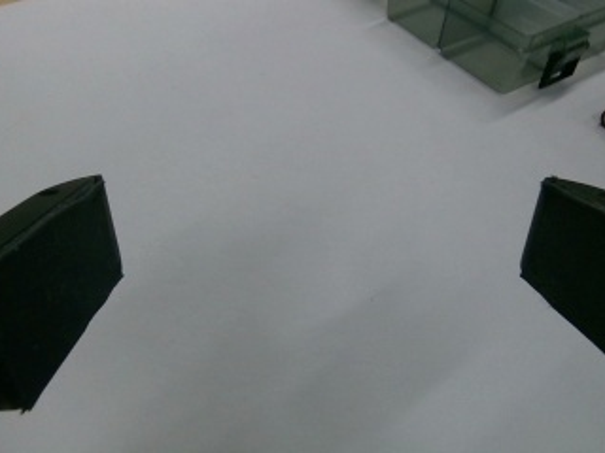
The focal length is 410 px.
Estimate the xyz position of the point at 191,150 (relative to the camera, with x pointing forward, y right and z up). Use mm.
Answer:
(238, -65, 45)

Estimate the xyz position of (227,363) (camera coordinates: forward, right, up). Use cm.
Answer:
(16.2, -3.0, -5.4)

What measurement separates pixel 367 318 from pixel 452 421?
0.049 m

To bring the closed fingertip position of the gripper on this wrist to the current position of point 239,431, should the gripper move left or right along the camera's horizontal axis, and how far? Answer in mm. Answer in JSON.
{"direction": "left", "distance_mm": 26}

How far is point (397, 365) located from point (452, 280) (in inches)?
1.91

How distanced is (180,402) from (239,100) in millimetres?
187

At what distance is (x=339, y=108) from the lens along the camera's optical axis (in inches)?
10.29

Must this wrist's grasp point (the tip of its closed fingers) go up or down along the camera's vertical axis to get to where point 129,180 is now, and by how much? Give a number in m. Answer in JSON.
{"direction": "up", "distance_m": 0.021}

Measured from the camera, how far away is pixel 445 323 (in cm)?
17.2

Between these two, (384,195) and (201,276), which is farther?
(384,195)

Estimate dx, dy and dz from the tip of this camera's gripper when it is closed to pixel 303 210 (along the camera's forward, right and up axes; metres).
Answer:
(0.103, -0.003, 0.004)

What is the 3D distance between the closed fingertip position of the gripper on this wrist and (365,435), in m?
0.090

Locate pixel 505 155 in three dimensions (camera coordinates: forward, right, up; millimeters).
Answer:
(233, 115, 40)

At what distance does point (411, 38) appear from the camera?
0.312 metres

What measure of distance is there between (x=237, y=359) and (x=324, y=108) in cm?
16.6

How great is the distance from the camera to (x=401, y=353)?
0.540ft

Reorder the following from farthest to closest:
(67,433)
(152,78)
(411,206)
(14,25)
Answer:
(14,25) → (152,78) → (411,206) → (67,433)

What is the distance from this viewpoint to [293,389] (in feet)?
0.512

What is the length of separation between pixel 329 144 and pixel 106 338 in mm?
154

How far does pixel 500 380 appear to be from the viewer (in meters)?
0.158

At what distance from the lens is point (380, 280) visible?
185mm

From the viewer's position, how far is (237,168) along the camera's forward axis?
0.751 ft

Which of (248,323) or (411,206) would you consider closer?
(248,323)

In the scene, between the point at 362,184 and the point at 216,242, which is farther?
the point at 362,184

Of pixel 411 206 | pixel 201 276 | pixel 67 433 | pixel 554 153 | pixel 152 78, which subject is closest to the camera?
pixel 67 433

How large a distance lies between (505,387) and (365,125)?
160 mm

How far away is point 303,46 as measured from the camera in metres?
0.308
